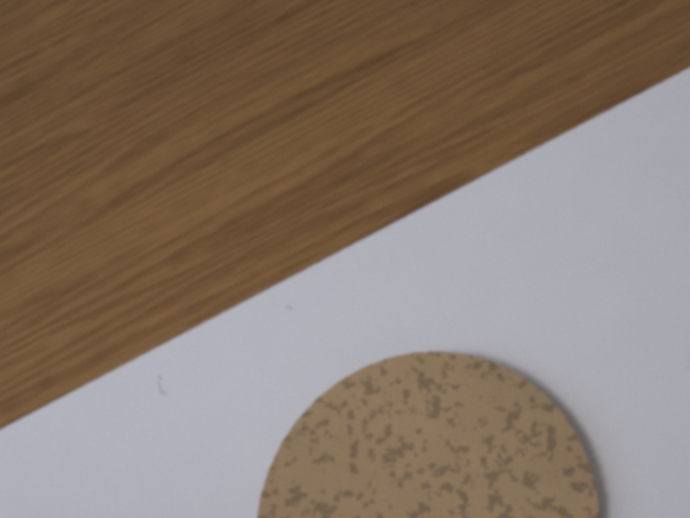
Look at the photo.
Range to point (415, 275)?
1) 38.4 centimeters
2) 25.6 centimeters
3) 57.7 centimeters
2
Range to point (330, 358)?
1) 15.6 centimeters
2) 25.1 centimeters
2
Range to point (594, 58)?
1) 306.6 centimeters
2) 183.9 centimeters
3) 110.4 centimeters
3
Range to point (574, 247)?
1) 24.1 centimeters
2) 12.1 centimeters
1
Range to point (2, 119)?
1) 40.2 centimeters
2) 61.8 centimeters
3) 146.3 centimeters
4) 95.1 centimeters
3
Range to point (38, 80)?
1) 1448.3 centimeters
2) 677.8 centimeters
3) 317.2 centimeters
4) 148.4 centimeters
4
